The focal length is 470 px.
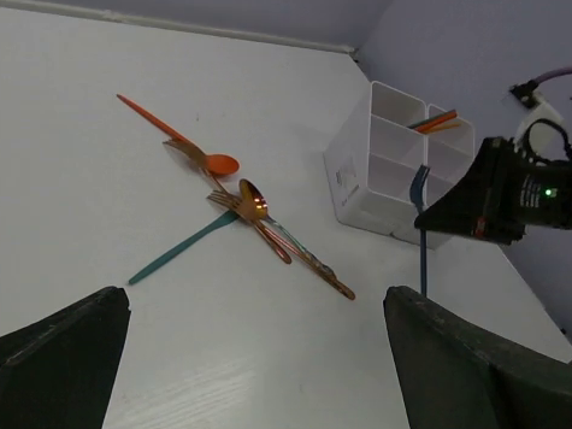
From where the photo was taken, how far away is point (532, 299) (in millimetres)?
765

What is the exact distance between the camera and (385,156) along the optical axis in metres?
0.68

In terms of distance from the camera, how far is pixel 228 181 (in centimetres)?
58.7

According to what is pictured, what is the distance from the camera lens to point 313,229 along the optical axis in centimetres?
60.9

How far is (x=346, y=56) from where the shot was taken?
3.247ft

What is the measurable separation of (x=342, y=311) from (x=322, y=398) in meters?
0.12

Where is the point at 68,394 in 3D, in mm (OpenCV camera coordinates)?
(-50, 41, 103)

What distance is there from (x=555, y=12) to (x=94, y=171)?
0.74m

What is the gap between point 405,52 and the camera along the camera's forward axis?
981 millimetres

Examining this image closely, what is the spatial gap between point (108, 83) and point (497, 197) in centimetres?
47.0

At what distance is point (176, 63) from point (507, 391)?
689 mm

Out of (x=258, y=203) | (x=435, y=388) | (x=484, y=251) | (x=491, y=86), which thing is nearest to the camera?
(x=435, y=388)

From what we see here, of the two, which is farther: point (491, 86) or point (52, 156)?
point (491, 86)

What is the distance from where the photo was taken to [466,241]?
0.78 metres

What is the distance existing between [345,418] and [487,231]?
8.99 inches

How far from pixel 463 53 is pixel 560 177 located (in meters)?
0.55

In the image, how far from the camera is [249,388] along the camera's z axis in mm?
428

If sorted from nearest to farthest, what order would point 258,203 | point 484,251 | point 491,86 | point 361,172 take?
point 258,203 → point 361,172 → point 484,251 → point 491,86

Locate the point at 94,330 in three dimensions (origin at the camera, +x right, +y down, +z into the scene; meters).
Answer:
(-0.050, 0.030, 0.120)

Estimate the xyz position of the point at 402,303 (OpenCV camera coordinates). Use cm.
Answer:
(3.3, 2.5, 13.4)

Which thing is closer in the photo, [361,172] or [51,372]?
[51,372]

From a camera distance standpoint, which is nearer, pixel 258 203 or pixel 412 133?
pixel 258 203

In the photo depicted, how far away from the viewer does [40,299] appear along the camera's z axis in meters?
0.39
